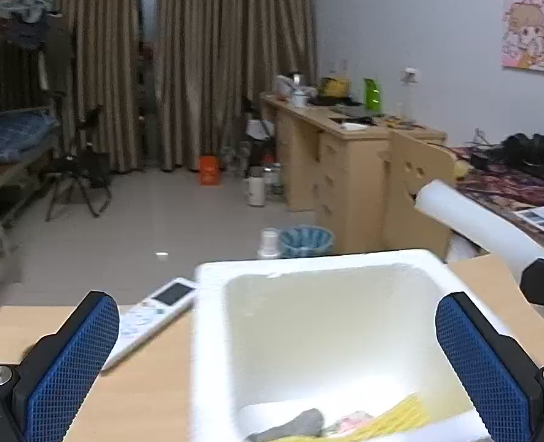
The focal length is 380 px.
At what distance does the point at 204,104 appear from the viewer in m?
3.345

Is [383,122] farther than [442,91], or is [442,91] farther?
[383,122]

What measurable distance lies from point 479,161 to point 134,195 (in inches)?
100.35

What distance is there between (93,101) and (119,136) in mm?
422

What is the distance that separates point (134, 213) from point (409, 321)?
8.484ft

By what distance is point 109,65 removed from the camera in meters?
3.026

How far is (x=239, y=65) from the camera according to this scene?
3.292m

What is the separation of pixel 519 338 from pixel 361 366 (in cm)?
25.5

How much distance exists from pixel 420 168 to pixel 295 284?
877 mm

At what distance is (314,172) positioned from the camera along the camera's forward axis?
254.7 centimetres

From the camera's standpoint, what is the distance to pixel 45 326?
403 millimetres

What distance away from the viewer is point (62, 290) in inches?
65.84

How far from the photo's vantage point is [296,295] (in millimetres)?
265

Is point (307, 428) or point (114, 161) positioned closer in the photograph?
point (307, 428)

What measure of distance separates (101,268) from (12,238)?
821 millimetres

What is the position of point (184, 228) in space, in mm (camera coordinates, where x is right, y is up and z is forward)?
(-566, -57, 2419)

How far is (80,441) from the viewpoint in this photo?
265mm

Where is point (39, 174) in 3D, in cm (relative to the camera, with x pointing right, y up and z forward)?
(-196.9, 34.5, 275.5)

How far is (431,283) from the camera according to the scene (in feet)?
0.820

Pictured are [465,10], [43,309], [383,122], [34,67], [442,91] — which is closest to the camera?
[43,309]

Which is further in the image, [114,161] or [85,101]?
[114,161]

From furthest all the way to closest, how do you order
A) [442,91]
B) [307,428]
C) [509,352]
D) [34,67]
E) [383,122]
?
1. [34,67]
2. [383,122]
3. [442,91]
4. [307,428]
5. [509,352]

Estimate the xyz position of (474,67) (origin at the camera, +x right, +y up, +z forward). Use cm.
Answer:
(92.5, 67.4, 143.6)
